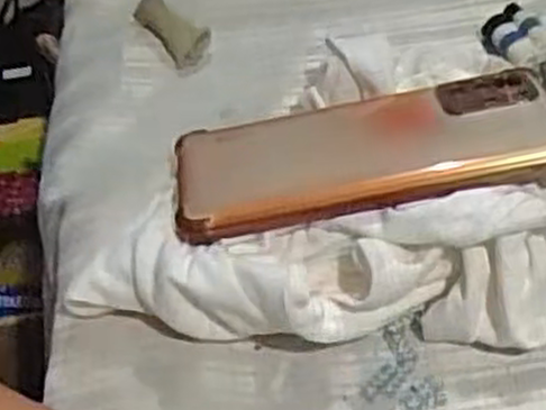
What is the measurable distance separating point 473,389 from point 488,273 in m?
0.045

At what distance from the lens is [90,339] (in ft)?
1.158

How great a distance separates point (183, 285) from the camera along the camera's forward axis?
1.069 feet

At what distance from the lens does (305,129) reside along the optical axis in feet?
1.292

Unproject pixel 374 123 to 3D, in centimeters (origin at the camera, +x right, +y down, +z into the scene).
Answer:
(4.5, -3.6, 38.7)

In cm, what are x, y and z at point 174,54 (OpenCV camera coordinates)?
(-5.0, -7.7, 46.2)

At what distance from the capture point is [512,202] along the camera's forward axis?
32.9 cm

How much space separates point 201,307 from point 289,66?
0.573 feet

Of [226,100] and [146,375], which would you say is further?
[226,100]

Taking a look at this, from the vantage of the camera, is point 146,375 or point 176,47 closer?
point 146,375

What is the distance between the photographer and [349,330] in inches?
13.19

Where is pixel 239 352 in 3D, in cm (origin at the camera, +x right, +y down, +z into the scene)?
(-1.3, 5.9, 35.1)

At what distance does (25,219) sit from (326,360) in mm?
517

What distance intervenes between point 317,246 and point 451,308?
5.8 cm

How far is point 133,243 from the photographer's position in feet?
1.160

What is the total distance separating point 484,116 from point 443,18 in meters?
0.122

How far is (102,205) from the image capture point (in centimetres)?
39.7

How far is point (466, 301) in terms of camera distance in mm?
331

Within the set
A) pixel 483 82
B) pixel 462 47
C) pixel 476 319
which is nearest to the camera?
pixel 476 319

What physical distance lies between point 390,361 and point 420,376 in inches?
0.53

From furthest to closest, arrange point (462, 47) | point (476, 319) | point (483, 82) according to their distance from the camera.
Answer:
point (462, 47)
point (483, 82)
point (476, 319)

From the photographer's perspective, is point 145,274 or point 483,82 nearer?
point 145,274

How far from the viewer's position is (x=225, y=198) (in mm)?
351
